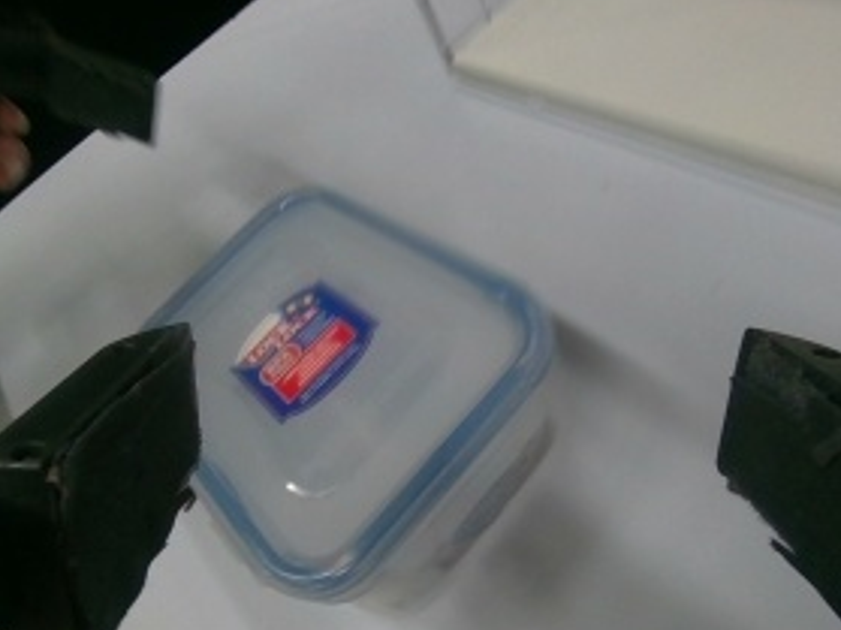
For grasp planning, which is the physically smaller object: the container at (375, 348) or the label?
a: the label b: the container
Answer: a
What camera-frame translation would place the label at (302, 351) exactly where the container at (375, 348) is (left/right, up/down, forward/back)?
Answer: right: 2.0 cm, up: 0.1 cm, back: 0.9 cm
